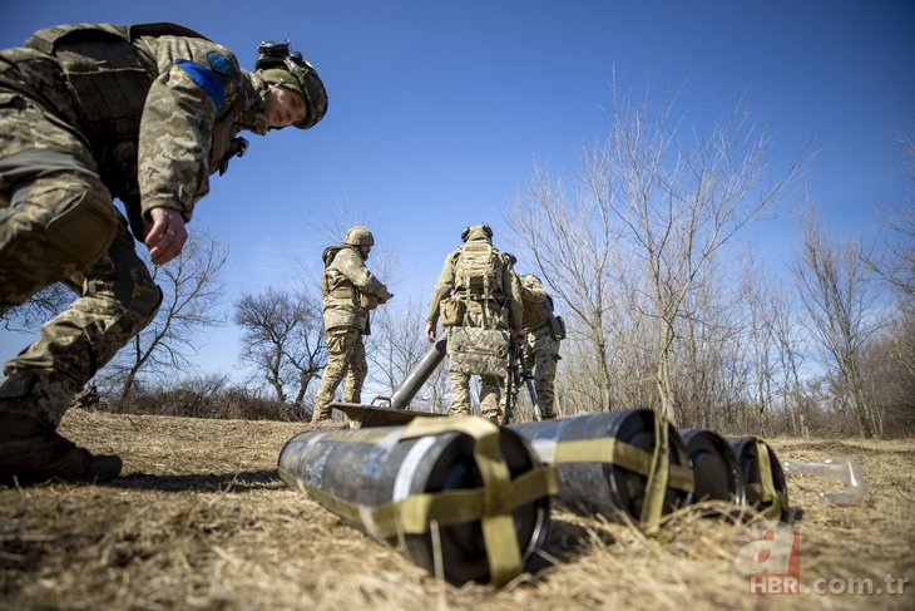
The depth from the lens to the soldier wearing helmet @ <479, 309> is 4.50 m.
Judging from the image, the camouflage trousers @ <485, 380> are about 0.83 m long.
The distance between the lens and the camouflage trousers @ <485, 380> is 4.31 m.
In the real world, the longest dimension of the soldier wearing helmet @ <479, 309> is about 1.56 m.
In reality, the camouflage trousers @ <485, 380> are 0.44 m wide.
